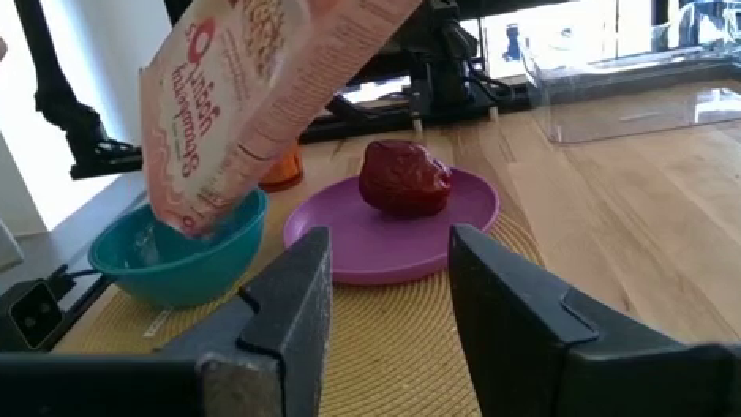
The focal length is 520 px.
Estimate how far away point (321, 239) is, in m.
0.10
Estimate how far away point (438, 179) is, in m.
0.46
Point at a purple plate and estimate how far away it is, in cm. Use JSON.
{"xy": [384, 236], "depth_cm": 47.0}
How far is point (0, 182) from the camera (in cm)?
266.5
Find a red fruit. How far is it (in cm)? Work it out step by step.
Position in the image: (405, 177)
Edge pixels: (361, 171), (451, 187)
Apparent size = sqrt((451 - 361)^2 + (187 - 171)^2) = 91 px
Actual size: about 8.3 cm
Distance from the camera = focal length * actual size / apparent size = 520 * 8.3 / 91 = 47.4 cm
